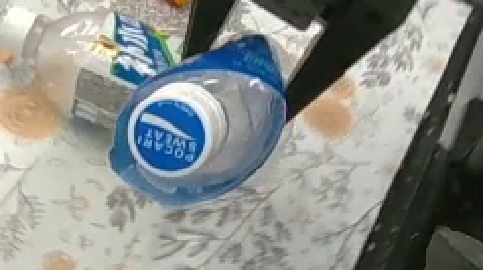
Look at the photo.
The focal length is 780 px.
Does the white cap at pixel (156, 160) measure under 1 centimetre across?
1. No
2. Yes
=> 1
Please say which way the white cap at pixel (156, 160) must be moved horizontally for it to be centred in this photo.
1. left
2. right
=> 2
